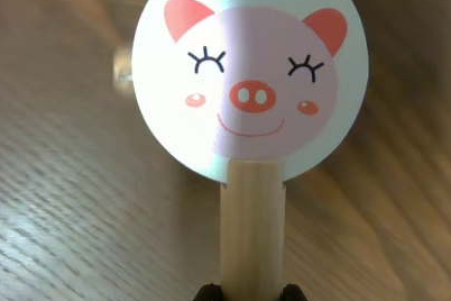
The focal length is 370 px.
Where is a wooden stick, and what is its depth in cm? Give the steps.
Location: (252, 192)
Opposite edges: (221, 268), (281, 268)
Apparent span = 281 - 221 = 60 px
Physical span ≈ 1.4 cm
Distance from the camera = focal length × physical span / apparent span = 370 × 1.4 / 60 = 8.6 cm
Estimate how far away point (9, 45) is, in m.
0.12
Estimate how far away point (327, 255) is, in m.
0.16
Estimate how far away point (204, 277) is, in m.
0.15
